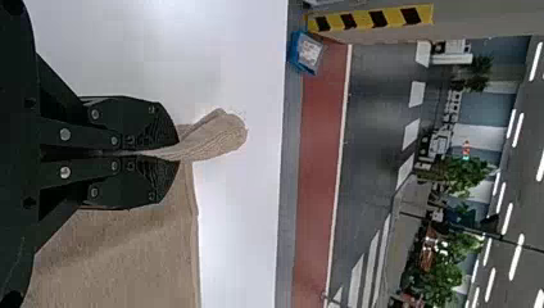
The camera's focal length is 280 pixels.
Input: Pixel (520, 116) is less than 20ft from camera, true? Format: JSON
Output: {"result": false}
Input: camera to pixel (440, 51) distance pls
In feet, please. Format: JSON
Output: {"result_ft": 24.2}
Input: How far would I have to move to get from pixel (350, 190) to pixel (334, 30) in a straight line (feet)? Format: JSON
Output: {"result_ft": 7.3}
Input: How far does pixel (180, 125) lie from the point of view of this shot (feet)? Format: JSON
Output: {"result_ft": 0.9}
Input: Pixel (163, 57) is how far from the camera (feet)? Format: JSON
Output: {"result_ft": 0.9}
